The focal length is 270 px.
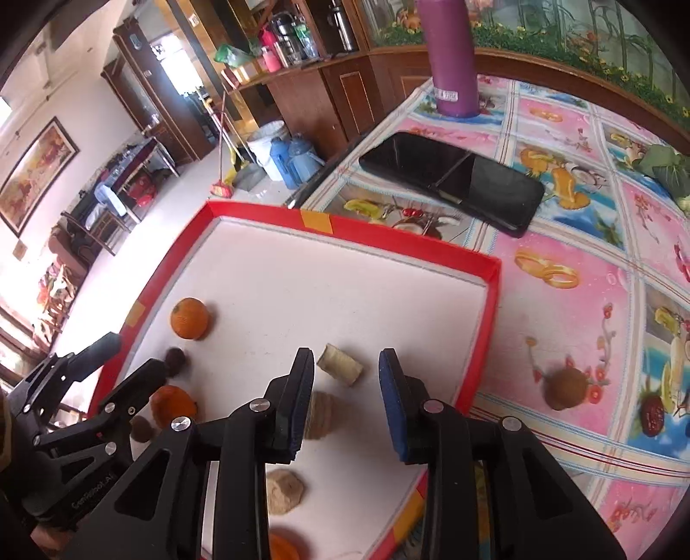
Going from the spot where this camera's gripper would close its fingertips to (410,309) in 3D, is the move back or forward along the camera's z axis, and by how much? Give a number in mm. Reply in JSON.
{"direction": "forward", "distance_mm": 21}

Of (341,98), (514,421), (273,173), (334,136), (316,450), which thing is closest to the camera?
(514,421)

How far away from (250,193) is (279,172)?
399mm

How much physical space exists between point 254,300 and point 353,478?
0.13 meters

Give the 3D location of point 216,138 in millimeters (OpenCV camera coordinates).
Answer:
(-1740, -2061, 2932)

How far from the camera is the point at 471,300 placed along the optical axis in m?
0.14

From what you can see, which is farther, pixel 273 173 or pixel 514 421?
pixel 273 173

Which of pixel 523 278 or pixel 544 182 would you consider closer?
pixel 523 278

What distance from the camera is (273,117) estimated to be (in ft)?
5.34

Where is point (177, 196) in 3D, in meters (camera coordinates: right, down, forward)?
(-1.846, -1.020, 2.404)

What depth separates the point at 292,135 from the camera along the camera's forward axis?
144.9cm

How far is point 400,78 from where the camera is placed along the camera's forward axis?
0.91 m

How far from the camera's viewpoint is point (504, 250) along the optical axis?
0.16 meters

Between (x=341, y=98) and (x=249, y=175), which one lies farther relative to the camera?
(x=249, y=175)

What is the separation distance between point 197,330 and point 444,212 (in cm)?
20.5

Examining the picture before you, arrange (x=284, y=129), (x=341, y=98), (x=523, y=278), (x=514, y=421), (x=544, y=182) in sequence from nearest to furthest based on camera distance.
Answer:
(x=514, y=421), (x=523, y=278), (x=544, y=182), (x=341, y=98), (x=284, y=129)

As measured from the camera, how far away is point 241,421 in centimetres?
6.7

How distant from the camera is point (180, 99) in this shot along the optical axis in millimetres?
2180

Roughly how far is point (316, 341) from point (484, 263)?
4.17 inches

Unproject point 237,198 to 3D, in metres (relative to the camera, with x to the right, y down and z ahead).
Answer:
(-0.801, -0.679, 1.820)

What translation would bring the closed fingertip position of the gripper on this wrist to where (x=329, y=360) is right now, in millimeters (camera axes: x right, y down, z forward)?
(-8, 1, 3)

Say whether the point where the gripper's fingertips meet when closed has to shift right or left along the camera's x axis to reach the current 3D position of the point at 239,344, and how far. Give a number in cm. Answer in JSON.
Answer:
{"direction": "left", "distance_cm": 7.1}

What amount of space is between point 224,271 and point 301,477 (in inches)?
6.57

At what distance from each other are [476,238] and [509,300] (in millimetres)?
53

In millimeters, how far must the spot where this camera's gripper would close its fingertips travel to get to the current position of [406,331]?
40

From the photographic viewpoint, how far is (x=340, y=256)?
0.18 m

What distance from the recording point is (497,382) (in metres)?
0.12
